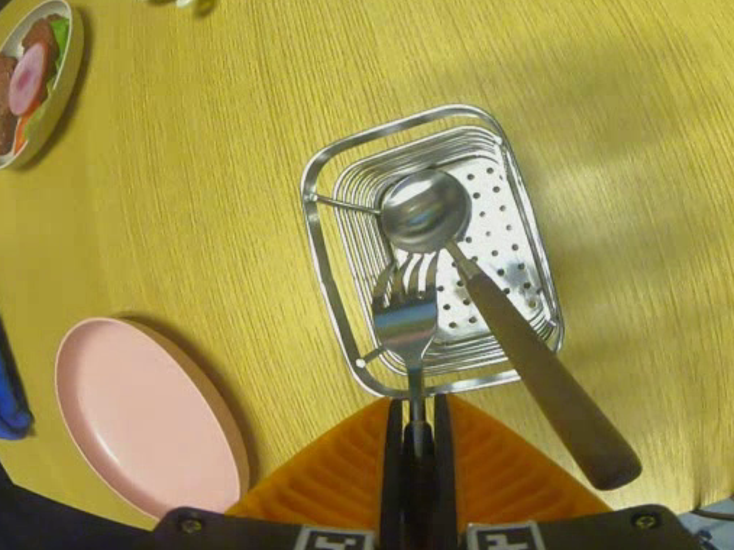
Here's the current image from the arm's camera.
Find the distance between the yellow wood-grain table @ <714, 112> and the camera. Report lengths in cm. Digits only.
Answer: 19.0
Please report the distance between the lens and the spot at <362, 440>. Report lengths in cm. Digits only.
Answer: 12.6
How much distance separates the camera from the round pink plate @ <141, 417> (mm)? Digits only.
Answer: 337
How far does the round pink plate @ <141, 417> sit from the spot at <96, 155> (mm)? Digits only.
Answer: 253
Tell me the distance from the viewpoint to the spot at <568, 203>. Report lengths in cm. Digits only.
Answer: 22.6
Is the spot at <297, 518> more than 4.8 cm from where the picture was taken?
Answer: Yes
